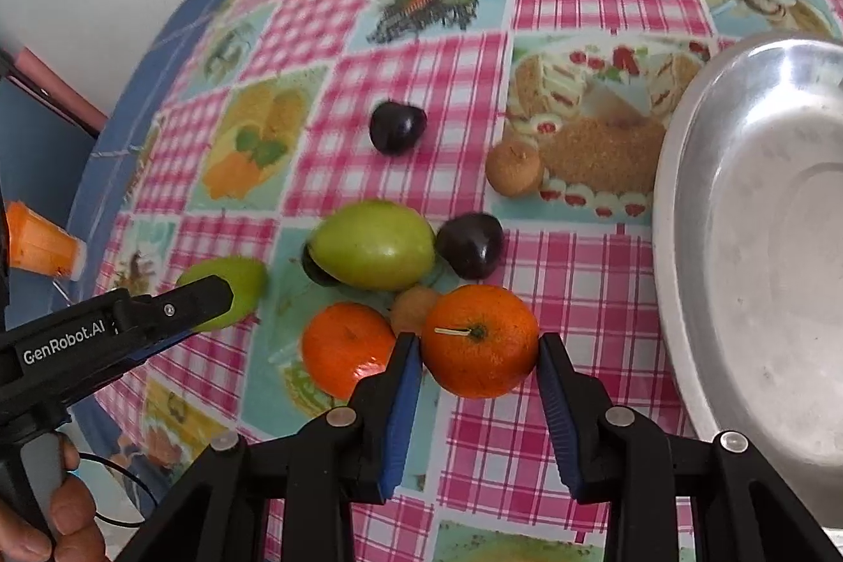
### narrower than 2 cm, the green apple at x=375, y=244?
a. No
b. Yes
a

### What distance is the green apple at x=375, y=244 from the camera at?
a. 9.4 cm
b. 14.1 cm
b

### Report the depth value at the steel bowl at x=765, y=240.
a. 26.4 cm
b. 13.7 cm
b

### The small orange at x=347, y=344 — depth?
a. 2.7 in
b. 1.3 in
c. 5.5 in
c

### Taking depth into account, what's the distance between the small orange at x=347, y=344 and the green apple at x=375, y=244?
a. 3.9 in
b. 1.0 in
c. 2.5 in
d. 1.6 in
d

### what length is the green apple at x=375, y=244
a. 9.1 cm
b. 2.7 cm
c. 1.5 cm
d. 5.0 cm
d

